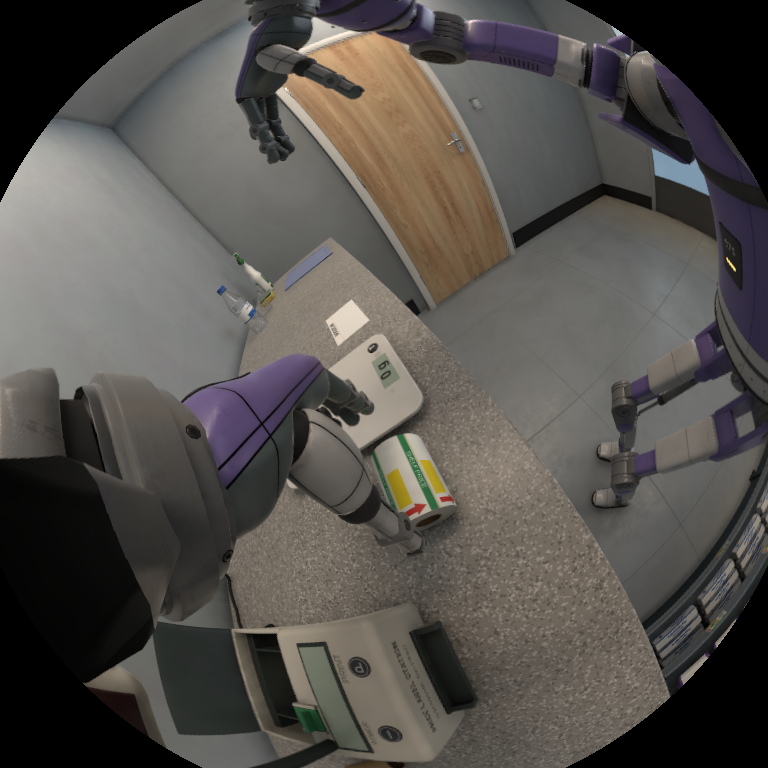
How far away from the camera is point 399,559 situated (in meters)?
0.21

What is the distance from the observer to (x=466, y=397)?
272 mm

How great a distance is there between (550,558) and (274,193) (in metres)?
1.70

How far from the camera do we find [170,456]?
3.4 centimetres

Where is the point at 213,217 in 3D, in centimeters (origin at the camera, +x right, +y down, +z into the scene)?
(-97.4, -95.1, 101.3)

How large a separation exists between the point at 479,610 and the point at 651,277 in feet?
6.81

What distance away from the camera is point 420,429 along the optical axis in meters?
0.28

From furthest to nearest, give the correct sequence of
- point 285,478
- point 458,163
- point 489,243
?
1. point 489,243
2. point 458,163
3. point 285,478

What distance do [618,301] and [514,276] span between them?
2.578 ft

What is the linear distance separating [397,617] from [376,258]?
5.628ft

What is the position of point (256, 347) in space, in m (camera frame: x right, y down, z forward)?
(-0.409, -0.117, 0.746)

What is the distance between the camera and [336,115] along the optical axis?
32.39 inches

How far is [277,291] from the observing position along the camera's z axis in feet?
3.38

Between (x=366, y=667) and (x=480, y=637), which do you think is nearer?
(x=366, y=667)

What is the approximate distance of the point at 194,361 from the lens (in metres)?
0.57

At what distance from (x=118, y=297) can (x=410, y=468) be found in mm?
765

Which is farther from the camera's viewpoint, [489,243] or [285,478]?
[489,243]

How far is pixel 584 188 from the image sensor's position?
1.45 meters

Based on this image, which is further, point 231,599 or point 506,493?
point 231,599

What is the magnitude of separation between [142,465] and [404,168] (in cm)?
172.0

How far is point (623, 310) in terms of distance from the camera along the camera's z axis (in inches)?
38.78

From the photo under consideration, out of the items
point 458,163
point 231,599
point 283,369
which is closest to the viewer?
point 283,369

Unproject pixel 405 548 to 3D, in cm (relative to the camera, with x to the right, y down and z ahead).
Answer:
(1.2, 9.3, 12.4)
